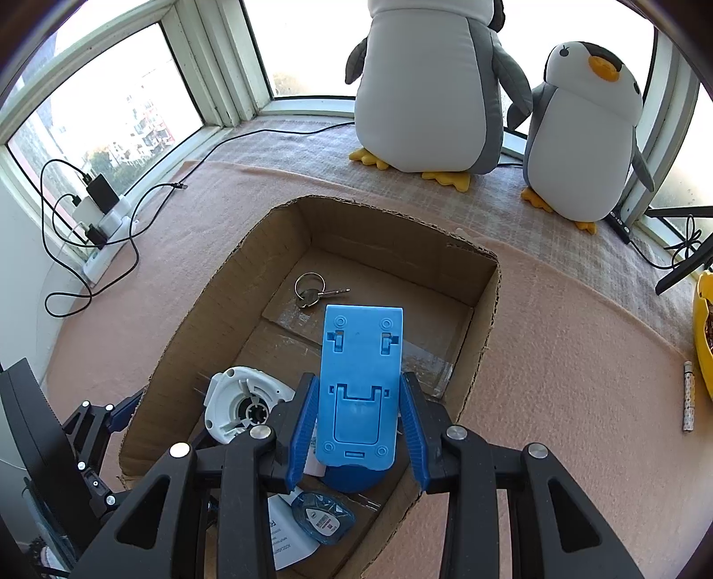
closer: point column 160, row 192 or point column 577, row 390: point column 577, row 390
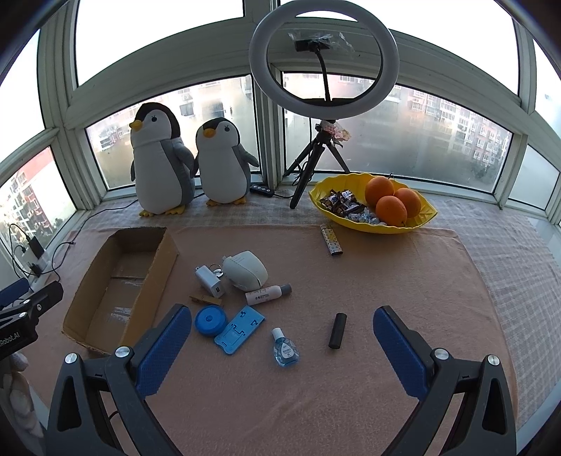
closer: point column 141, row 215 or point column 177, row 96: point column 177, row 96
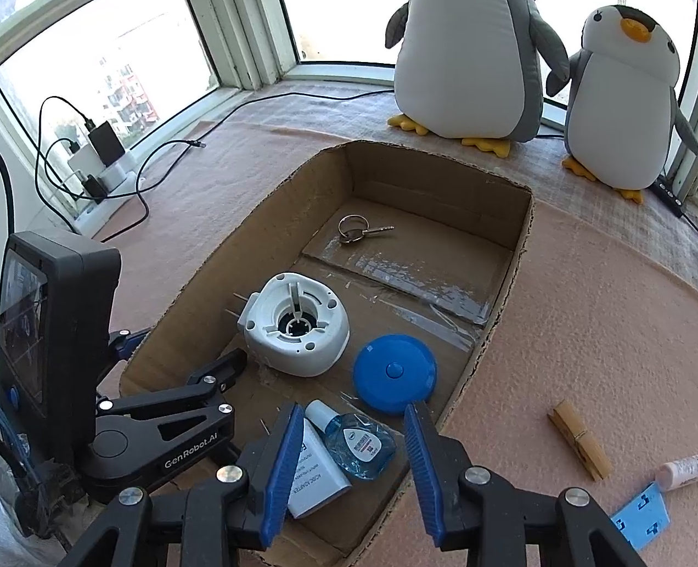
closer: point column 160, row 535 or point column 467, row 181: point column 160, row 535
